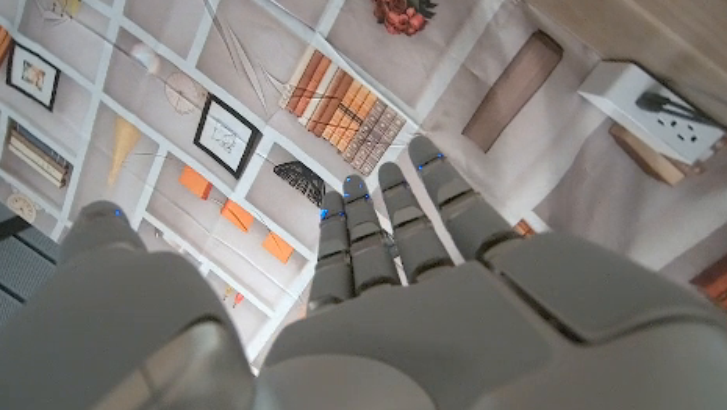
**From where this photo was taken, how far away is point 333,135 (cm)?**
About 56.7 centimeters.

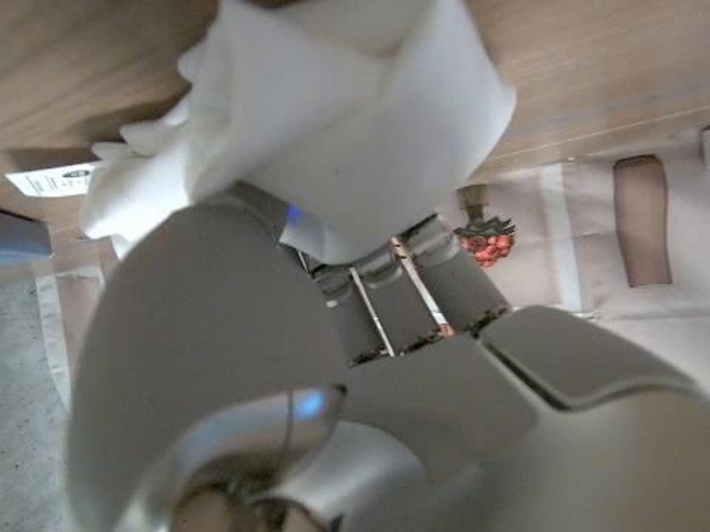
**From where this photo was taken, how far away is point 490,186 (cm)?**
About 51.2 centimeters.

